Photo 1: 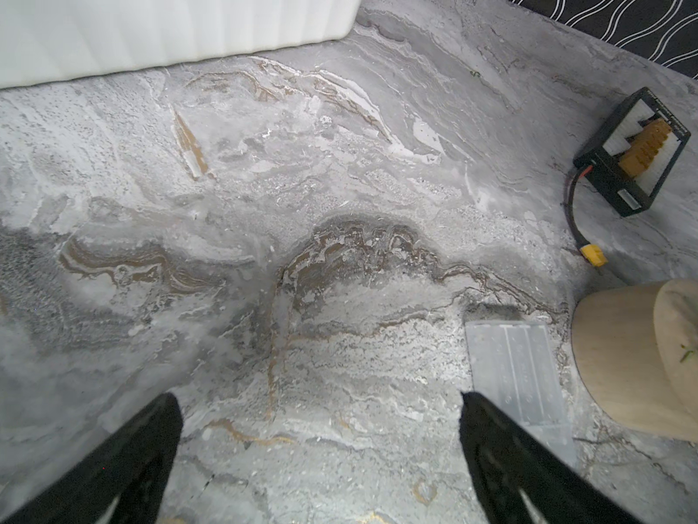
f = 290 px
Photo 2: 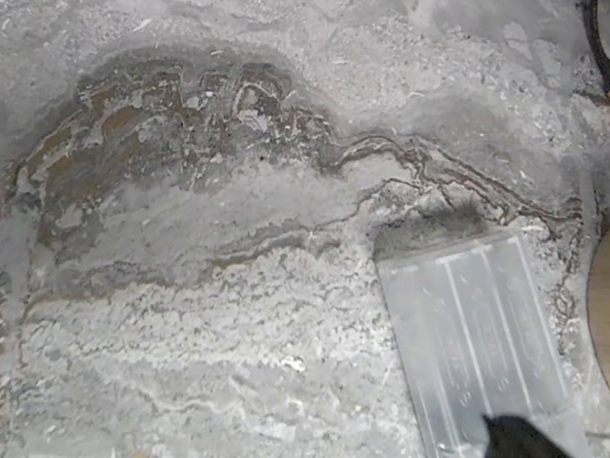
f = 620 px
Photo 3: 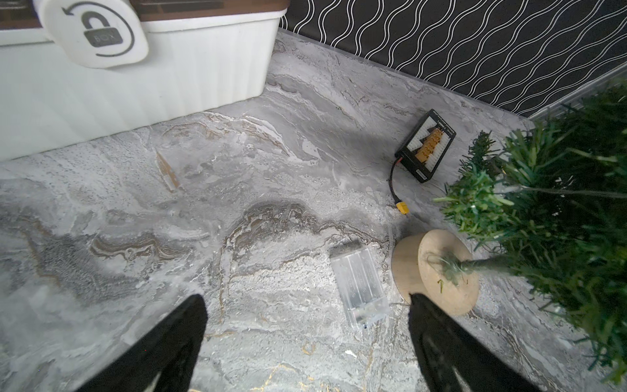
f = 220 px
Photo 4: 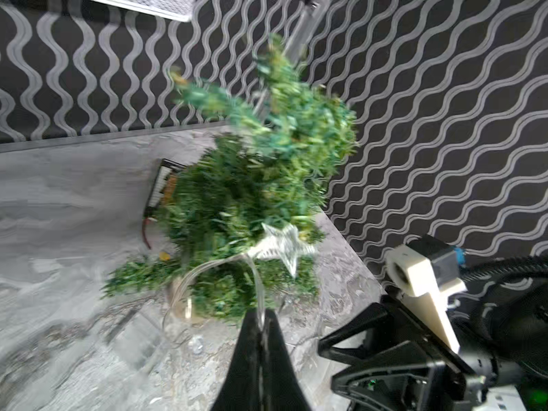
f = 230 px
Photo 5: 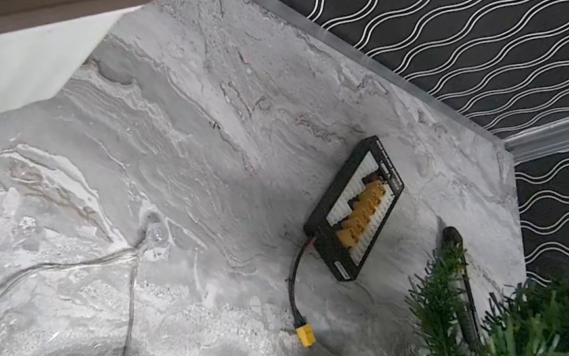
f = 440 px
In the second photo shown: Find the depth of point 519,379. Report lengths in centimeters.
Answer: 23.1 centimetres.
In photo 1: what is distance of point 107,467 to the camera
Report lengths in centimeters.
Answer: 6.4 centimetres.
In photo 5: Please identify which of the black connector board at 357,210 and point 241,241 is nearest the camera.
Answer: Point 241,241.
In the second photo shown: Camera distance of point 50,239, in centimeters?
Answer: 18.7 centimetres.
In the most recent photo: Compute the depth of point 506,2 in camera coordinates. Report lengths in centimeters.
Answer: 55.6 centimetres.
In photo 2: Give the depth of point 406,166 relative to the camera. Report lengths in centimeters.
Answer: 24.6 centimetres.
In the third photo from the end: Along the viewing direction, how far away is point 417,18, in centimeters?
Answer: 42.5 centimetres.
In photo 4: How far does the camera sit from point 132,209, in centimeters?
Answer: 44.5 centimetres.
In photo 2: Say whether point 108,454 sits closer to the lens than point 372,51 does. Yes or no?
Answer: Yes.
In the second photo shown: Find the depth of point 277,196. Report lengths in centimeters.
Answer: 22.1 centimetres.
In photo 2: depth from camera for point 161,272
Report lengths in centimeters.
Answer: 20.1 centimetres.
